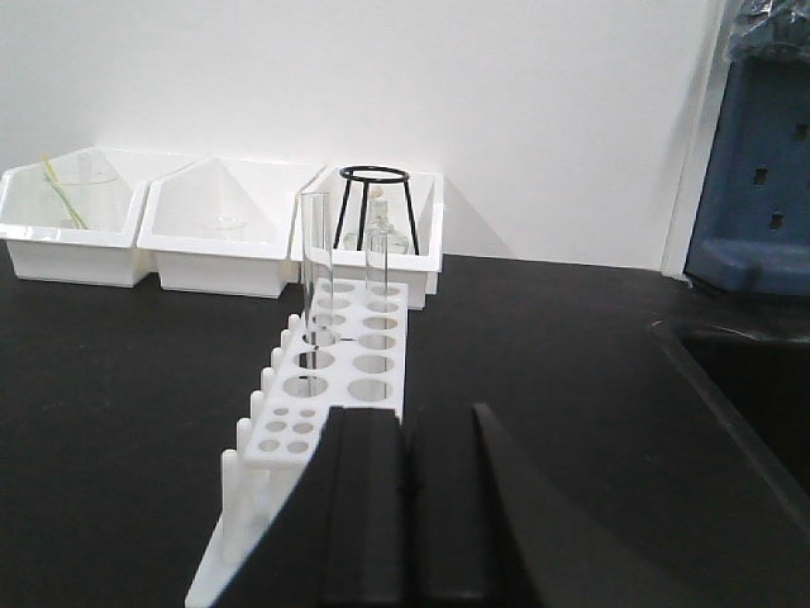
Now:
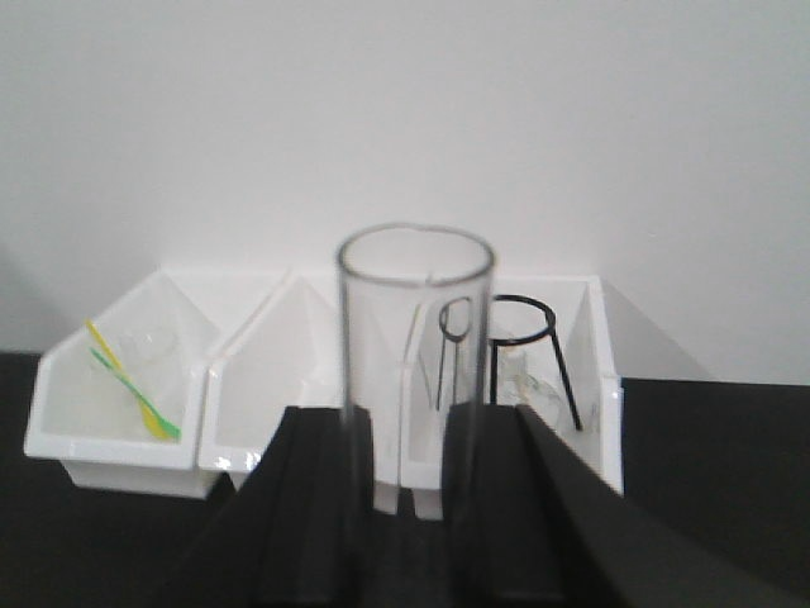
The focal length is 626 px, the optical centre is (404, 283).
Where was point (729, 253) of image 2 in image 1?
[527, 162]
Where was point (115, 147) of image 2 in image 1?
[71, 33]
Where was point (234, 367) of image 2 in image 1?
[168, 188]
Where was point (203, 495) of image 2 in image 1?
[131, 284]
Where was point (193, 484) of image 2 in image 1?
[125, 272]
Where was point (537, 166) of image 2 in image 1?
[404, 85]
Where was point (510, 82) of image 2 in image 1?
[389, 20]
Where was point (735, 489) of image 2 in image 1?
[516, 298]
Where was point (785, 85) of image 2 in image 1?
[562, 45]
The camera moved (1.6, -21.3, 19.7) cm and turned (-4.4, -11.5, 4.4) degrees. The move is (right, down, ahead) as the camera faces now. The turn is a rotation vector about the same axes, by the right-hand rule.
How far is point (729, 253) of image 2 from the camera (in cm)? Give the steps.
Match in image 1: (527, 162)
Lens distortion: small
Corrected for the turn = (527, 162) rotated by (4.4, 11.5, -4.4) degrees = (656, 87)
Shift in y = 87 - 253 = -166 px
Pixels from centre = 87 - 283 = -196 px
Depth = (focal length * move down - pixels from centre * move ahead) / shift = (626 * (-21.3) - (-196) * 19.7) / (-166) = (-13333.8 - (-3861.2)) / (-166) = -9472.6 / (-166) = 57.1 cm
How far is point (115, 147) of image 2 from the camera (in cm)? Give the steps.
Match in image 1: (71, 33)
Lens distortion: small
Corrected for the turn = (71, 33) rotated by (4.4, 11.5, -4.4) degrees = (192, 20)
Shift in y = 20 - 147 = -127 px
Pixels from centre = 20 - 283 = -263 px
Depth = (focal length * move down - pixels from centre * move ahead) / shift = (626 * (-21.3) - (-263) * 19.7) / (-127) = (-13333.8 - (-5181.1)) / (-127) = -8152.7 / (-127) = 64.2 cm
